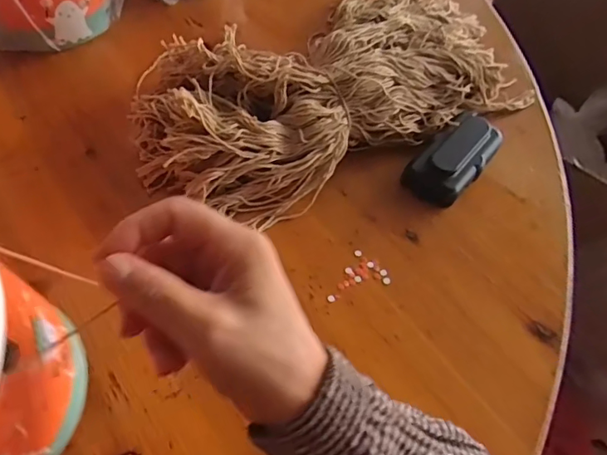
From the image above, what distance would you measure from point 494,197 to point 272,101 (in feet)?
0.711

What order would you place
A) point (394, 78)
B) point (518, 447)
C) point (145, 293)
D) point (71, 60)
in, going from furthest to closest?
point (71, 60), point (394, 78), point (518, 447), point (145, 293)

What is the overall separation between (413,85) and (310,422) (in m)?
0.349

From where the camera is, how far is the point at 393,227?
437 millimetres

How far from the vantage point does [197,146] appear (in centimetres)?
40.0

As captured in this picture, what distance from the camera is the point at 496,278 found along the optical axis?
1.393 ft

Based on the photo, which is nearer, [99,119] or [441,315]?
[441,315]

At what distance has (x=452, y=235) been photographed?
1.443 feet

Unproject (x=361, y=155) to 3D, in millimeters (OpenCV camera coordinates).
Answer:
(53, -67, 475)

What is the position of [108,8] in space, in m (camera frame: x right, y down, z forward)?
(-0.220, -0.247, 0.544)

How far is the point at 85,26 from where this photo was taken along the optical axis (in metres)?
0.513

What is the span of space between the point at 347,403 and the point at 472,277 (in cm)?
23.0

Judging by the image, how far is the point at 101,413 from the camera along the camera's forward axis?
32.7cm

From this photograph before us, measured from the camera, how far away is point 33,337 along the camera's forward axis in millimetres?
237

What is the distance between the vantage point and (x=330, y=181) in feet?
1.493

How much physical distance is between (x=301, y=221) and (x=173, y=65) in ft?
0.607

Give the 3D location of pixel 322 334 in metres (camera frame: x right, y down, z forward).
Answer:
(0.013, 0.079, 0.379)

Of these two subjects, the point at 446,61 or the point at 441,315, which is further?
the point at 446,61

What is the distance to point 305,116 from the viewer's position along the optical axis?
427mm

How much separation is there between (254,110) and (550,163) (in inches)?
11.18

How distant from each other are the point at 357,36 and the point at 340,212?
17.2cm

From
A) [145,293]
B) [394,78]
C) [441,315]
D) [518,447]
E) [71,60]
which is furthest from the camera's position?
[71,60]

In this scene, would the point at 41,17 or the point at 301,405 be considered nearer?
the point at 301,405
